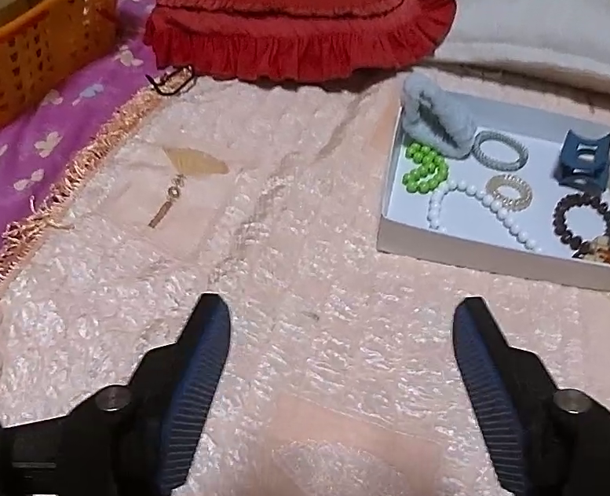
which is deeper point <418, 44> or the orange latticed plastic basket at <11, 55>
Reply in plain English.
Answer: From the camera's viewpoint, the farther of point <418, 44> and the orange latticed plastic basket at <11, 55> is point <418, 44>.
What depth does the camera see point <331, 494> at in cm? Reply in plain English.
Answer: The distance between the camera and point <331, 494> comes out to 22.6 centimeters.
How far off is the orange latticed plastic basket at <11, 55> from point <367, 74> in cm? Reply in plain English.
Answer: The distance from point <367, 74> to the orange latticed plastic basket at <11, 55> is 39.9 centimeters.
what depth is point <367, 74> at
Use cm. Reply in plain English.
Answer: Relative to the camera, point <367, 74> sits at a depth of 51.5 centimeters.
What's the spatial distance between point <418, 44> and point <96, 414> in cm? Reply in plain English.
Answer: The vector from point <418, 44> to point <96, 414> has a length of 53.2 centimeters.
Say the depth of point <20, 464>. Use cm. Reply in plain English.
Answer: Point <20, 464> is at a depth of 7.0 centimeters.
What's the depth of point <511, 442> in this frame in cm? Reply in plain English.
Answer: Point <511, 442> appears at a camera distance of 7.6 centimeters.
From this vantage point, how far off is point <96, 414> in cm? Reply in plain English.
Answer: The distance between the lens and point <96, 414> is 7.7 centimeters.
